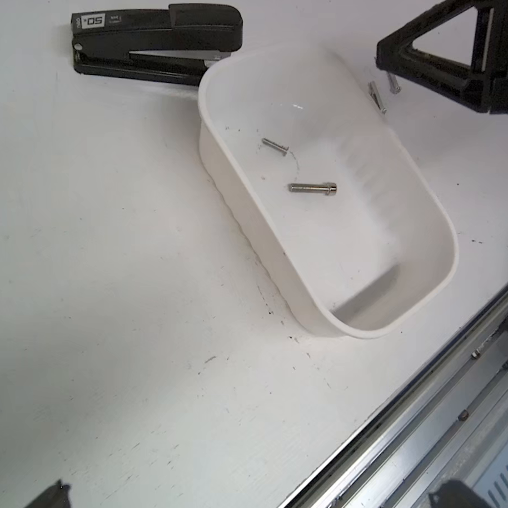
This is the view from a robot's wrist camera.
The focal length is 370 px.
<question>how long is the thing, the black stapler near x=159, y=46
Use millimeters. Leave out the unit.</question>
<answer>145</answer>
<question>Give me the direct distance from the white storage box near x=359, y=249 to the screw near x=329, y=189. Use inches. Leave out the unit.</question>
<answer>2.5</answer>
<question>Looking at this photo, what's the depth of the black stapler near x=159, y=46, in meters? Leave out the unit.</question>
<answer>0.330</answer>
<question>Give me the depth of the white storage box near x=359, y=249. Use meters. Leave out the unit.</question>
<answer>0.371</answer>
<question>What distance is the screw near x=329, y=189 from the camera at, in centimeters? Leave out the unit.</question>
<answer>37.5</answer>
